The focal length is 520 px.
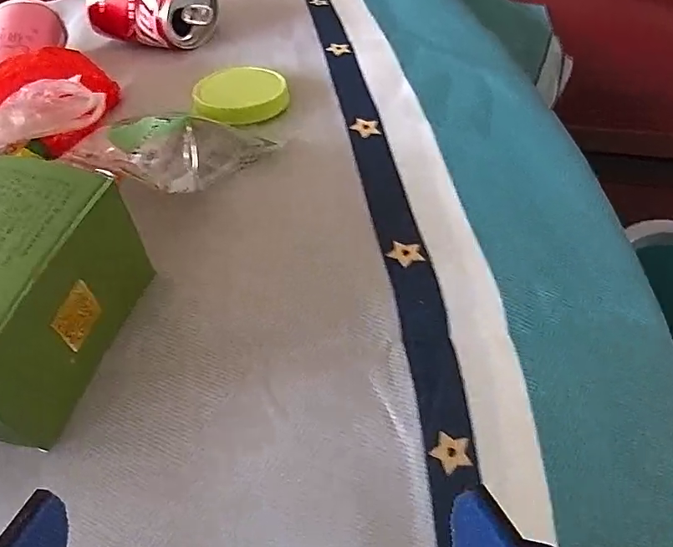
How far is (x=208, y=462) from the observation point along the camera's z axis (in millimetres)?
173

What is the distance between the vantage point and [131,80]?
324 mm

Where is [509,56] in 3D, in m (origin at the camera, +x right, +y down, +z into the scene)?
(0.129, -0.161, 0.339)

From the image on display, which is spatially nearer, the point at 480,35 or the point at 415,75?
the point at 415,75

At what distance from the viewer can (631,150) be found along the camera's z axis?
565mm

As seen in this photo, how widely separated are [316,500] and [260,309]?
83mm

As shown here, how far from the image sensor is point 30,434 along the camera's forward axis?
163mm

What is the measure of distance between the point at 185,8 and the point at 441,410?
1.017ft

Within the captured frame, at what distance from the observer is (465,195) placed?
251 millimetres

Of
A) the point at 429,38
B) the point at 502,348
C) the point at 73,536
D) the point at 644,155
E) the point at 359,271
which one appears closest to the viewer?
the point at 73,536

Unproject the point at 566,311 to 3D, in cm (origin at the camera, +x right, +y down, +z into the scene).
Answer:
(10.3, 1.3, 21.3)

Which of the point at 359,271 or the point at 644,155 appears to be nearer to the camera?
the point at 359,271

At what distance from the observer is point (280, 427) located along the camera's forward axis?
0.182 metres

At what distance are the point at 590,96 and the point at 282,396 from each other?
51.3 cm

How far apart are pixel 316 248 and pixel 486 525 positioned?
6.17 inches

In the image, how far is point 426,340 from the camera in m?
0.203

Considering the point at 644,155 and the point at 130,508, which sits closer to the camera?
the point at 130,508

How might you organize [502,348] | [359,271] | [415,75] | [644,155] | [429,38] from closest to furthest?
[502,348] → [359,271] → [415,75] → [429,38] → [644,155]

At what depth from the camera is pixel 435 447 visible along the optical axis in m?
0.178

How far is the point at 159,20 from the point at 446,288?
0.867 feet

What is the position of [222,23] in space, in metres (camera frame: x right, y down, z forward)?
(-0.082, -0.203, 0.370)

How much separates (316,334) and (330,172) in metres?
0.094

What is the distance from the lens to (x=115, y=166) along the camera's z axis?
0.225 meters
